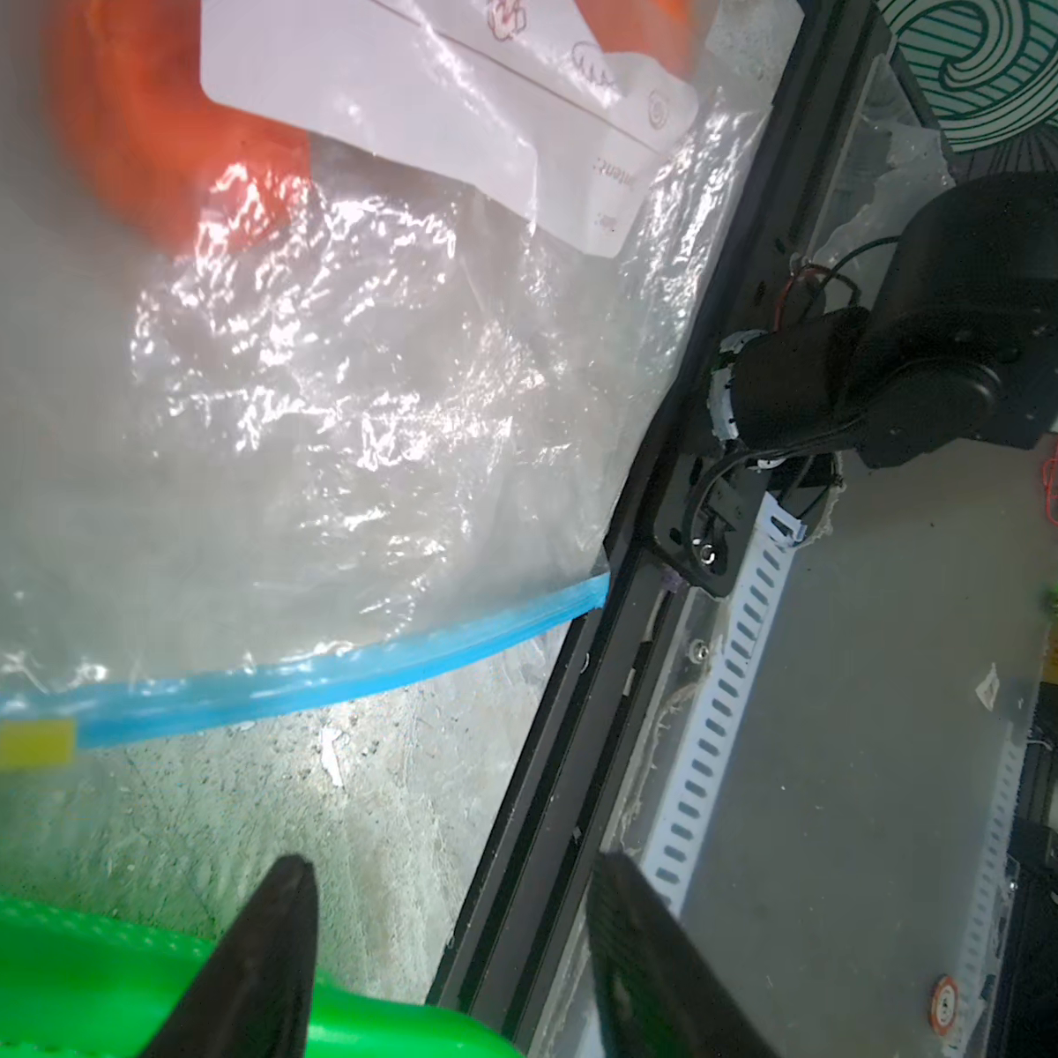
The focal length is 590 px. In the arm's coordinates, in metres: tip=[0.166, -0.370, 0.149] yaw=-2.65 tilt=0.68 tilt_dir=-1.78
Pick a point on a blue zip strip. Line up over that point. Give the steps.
Blue zip strip: at (257, 681)
Where the gripper would land: (284, 699)
Error right in the picture ≈ -0.009 m
Error up in the picture ≈ 0.006 m
Picture right, in the arm's axes = (cos(yaw), sin(yaw)) = (cos(-2.65), sin(-2.65)) = (-0.882, -0.472)
Picture up, in the arm's axes = (-sin(yaw), cos(yaw)) = (0.472, -0.882)
Move = error right · picture right + error up · picture up = -0.009 · (-0.882, -0.472) + 0.006 · (0.472, -0.882) = (0.011, -0.001) m
Target = tip + move = (0.166, -0.370) + (0.011, -0.001) = (0.177, -0.371) m
Length of the move = √(0.011² + (-0.001)²) = 0.011 m
Lined up before the move (within 0.02 m)? 0.011 < 0.02, so yes
